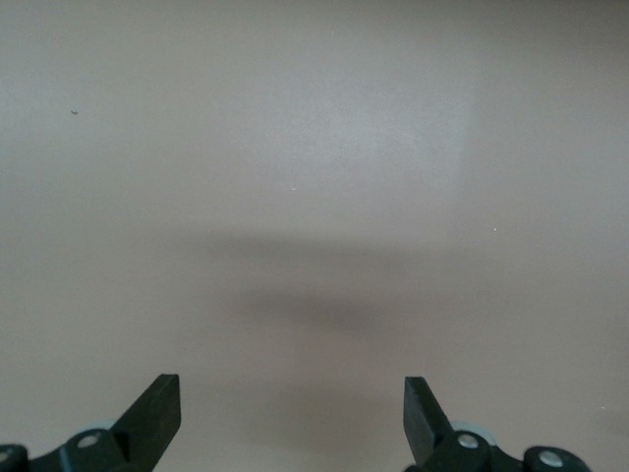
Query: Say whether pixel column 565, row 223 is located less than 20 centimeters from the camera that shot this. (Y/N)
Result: N.
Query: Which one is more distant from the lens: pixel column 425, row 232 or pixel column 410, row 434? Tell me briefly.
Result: That's pixel column 425, row 232.
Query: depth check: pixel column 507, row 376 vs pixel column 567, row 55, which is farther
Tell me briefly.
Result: I think pixel column 507, row 376.
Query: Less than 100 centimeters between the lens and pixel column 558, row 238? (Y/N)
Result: Y.
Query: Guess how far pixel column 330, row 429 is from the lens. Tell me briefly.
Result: Depth: 56.4 centimeters.
